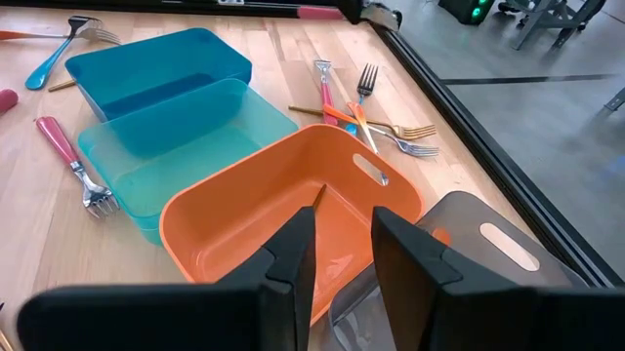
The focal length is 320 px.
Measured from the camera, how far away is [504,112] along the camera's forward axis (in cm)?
225.5

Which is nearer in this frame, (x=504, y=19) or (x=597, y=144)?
(x=597, y=144)

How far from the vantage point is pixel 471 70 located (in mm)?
2622

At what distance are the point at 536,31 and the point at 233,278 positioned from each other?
4471 millimetres

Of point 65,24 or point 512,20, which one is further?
point 512,20

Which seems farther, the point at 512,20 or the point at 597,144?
the point at 512,20

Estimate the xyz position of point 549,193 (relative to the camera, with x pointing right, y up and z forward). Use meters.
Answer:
(1.333, -0.099, 1.756)

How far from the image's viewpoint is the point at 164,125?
1.189 feet

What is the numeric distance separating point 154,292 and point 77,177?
1.253 ft

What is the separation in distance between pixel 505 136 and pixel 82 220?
2.321 m

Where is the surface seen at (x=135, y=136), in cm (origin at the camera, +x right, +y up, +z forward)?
(-19.3, 4.3, 34.7)

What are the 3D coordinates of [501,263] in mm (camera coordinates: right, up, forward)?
(181, -84, 299)

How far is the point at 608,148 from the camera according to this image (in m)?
2.154

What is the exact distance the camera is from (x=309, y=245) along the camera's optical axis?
79 millimetres

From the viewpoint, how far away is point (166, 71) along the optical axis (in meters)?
0.459

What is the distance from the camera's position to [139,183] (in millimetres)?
344

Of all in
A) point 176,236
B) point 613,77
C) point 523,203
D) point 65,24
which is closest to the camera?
point 176,236

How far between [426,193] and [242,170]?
24.0 cm

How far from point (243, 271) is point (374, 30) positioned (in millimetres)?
747

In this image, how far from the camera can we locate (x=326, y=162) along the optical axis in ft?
1.200

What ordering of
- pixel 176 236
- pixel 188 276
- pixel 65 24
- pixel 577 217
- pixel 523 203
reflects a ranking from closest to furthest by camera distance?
pixel 188 276 → pixel 176 236 → pixel 523 203 → pixel 65 24 → pixel 577 217

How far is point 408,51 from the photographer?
64.1 centimetres

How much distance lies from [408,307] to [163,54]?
0.489 meters
